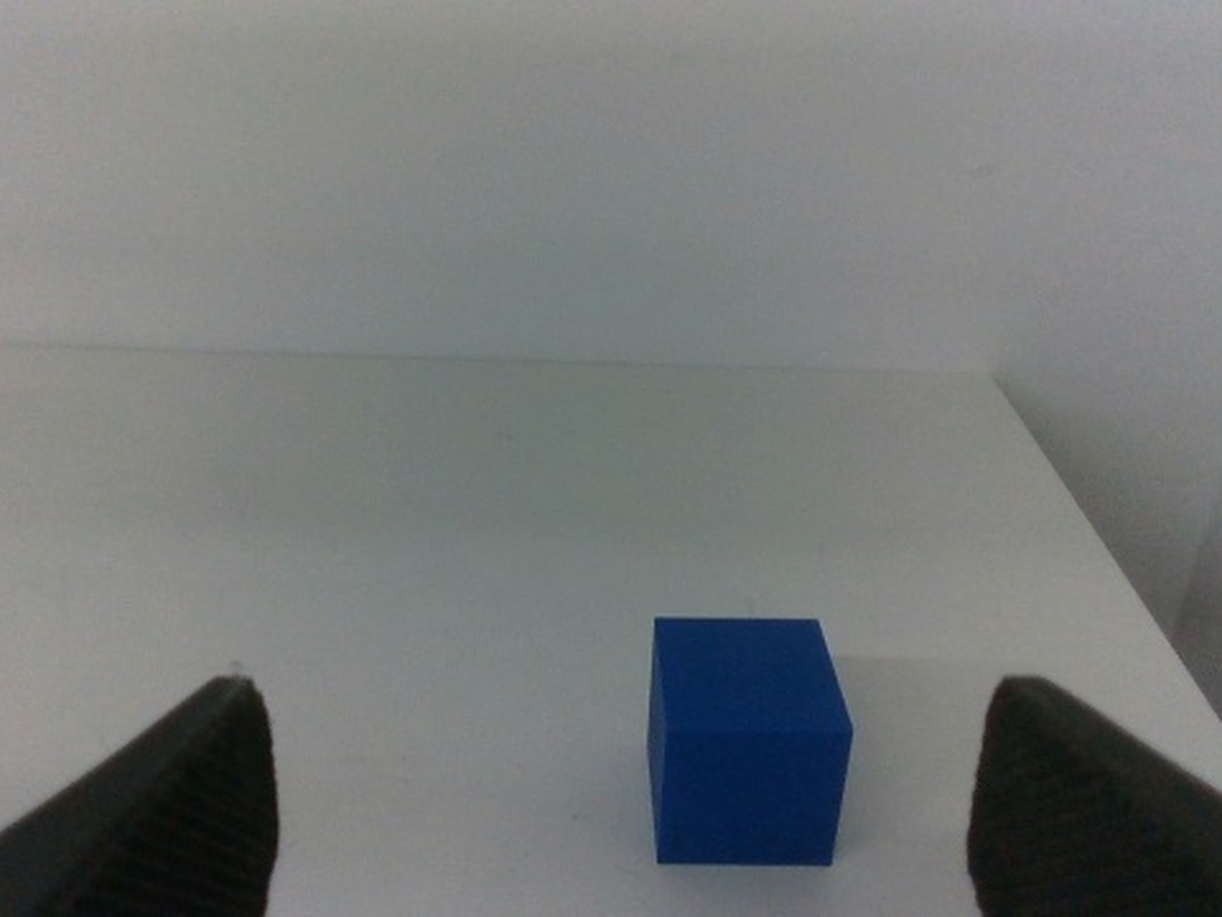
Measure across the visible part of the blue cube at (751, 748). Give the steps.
Actual span ≈ 6.8 cm
Edge pixels: (751, 620), (751, 864)
Span in the image = 864 - 620 = 244 px
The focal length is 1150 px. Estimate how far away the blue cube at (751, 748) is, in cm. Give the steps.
Distance = focal length * actual span / span in the image = 1150 * 6.8 / 244 = 32.0 cm
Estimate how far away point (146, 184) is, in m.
0.609
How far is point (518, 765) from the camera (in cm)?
36.4
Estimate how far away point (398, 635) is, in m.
0.423
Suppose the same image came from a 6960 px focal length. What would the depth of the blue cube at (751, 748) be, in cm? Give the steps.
Distance = focal length * actual span / span in the image = 6960 * 6.8 / 244 = 194.0 cm
